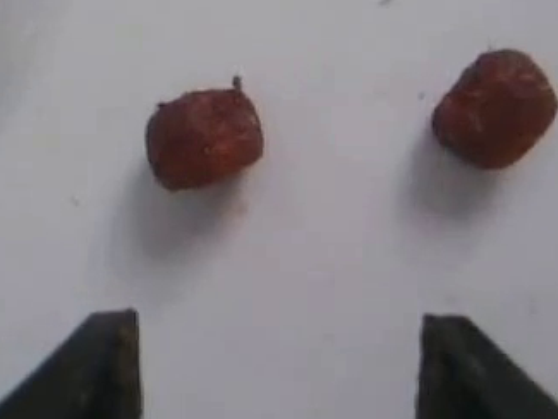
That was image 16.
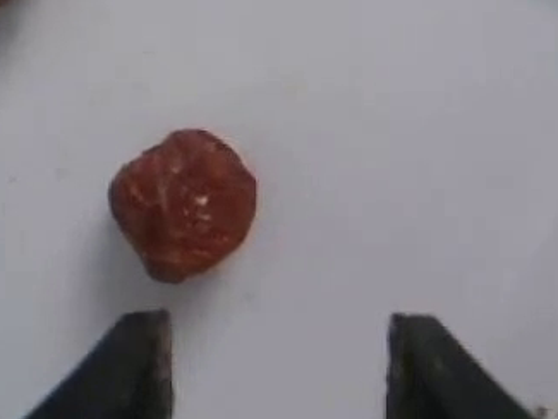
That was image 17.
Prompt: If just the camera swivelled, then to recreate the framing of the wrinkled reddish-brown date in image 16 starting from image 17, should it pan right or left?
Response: left

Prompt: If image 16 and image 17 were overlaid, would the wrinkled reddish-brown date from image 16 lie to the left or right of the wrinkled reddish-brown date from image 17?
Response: right

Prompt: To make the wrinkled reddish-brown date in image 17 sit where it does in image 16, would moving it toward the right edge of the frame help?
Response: yes

